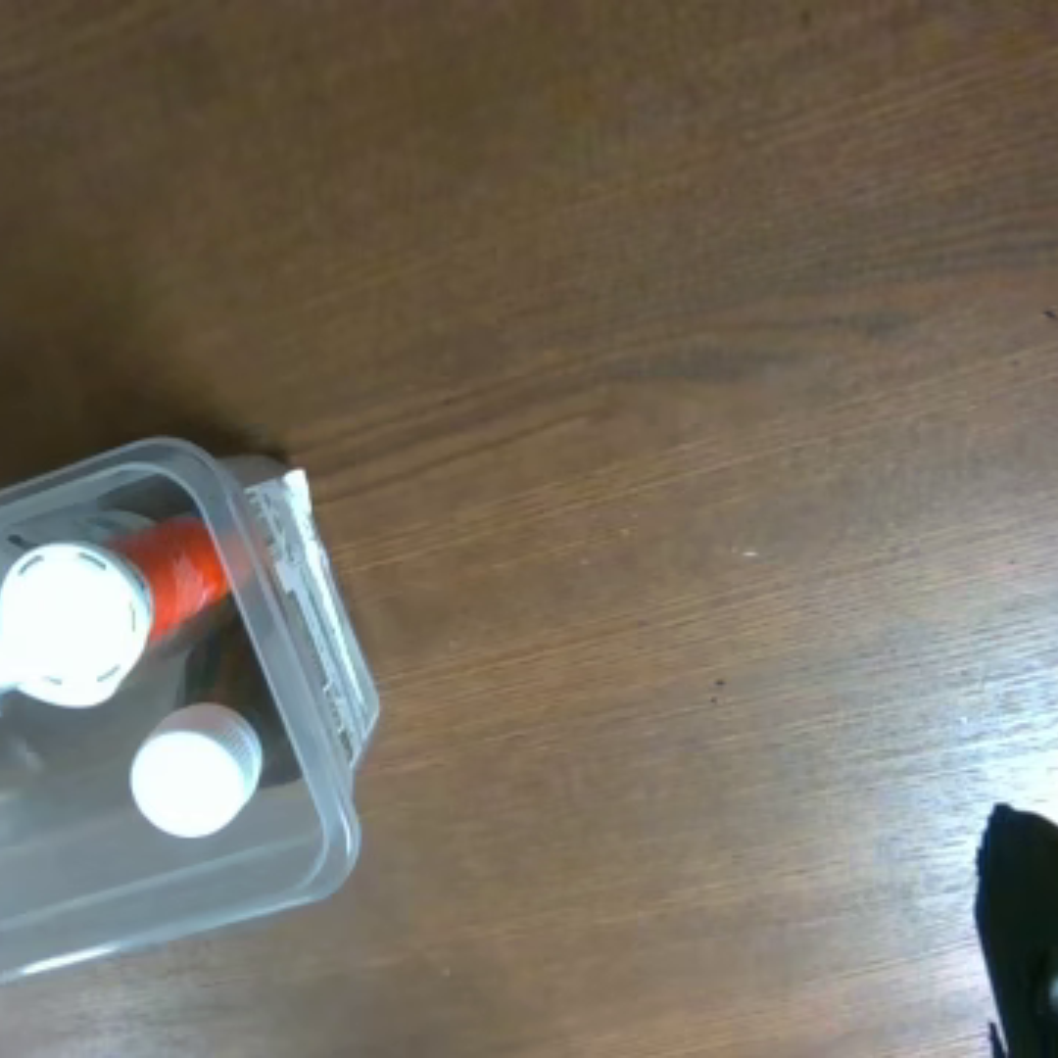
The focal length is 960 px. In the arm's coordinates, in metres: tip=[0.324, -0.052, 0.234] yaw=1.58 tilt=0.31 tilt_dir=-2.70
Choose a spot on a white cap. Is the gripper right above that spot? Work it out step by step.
White cap: pixel (198, 759)
Where the gripper would land: (538, 525)
Gap right in the image ≈ -0.080 m
Gap up in the image ≈ -0.046 m
Image right, in the arm's axes = (cos(yaw), sin(yaw)) = (cos(1.58), sin(1.58)) = (-0.009, 1.000)
Image up, in the arm's axes = (-sin(yaw), cos(yaw)) = (-1.000, -0.009)
Move = gap right · image right + gap up · image up = -0.080 · (-0.009, 1.000) + (-0.046) · (-1.000, -0.009) = (0.047, -0.080) m
New position = tip + move = (0.324, -0.052) + (0.047, -0.080) = (0.371, -0.132) m
Length of the move = √(0.047² + (-0.080)²) = 0.093 m
Lined up (within 0.02 m)? 0.093 ≥ 0.02, so no
